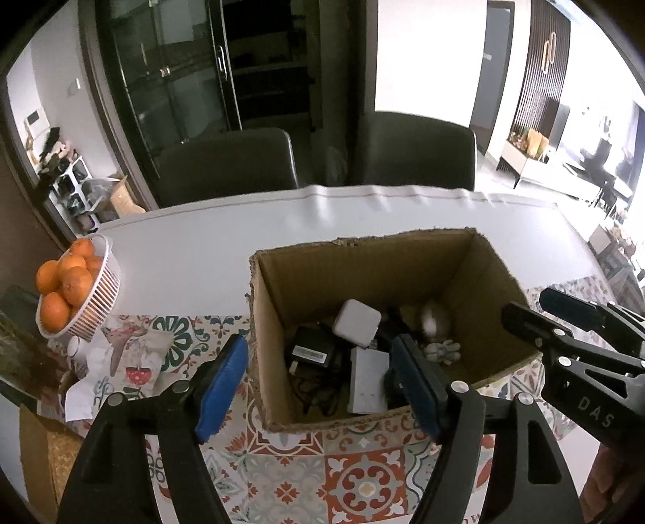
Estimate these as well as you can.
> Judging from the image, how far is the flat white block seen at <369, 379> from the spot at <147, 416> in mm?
227 millimeters.
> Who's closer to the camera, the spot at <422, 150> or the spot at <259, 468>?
The spot at <259, 468>.
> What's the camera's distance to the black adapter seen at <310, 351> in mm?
267 millimeters.
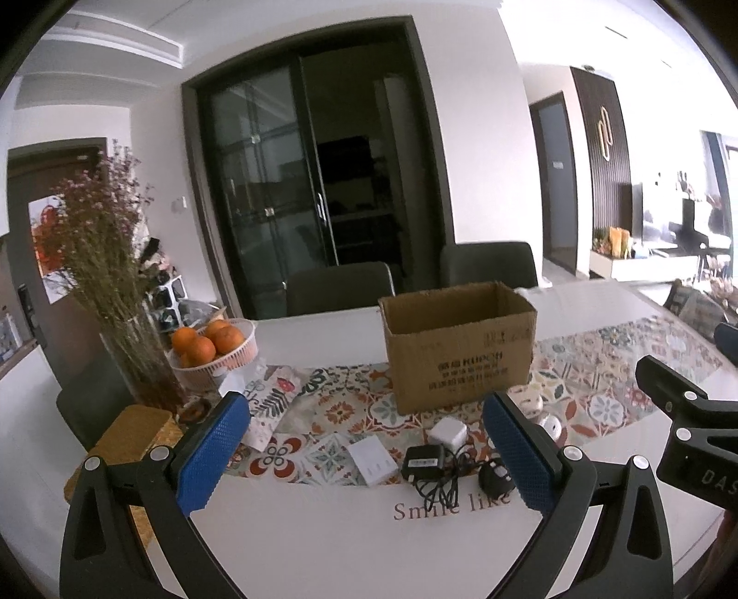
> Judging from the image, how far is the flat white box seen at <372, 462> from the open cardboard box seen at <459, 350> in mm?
199 millimeters.
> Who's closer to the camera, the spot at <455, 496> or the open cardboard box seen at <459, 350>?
The spot at <455, 496>.
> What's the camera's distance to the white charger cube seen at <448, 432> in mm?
360 millimeters.
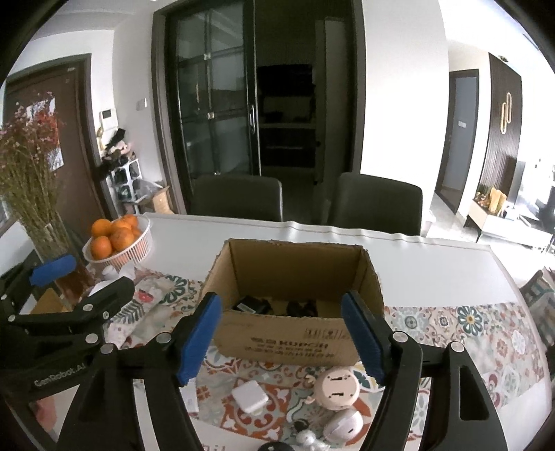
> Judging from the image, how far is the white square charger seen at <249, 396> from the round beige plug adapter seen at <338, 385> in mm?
131 millimeters.
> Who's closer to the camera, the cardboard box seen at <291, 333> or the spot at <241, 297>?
The cardboard box seen at <291, 333>.
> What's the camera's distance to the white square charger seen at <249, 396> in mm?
249 millimeters.
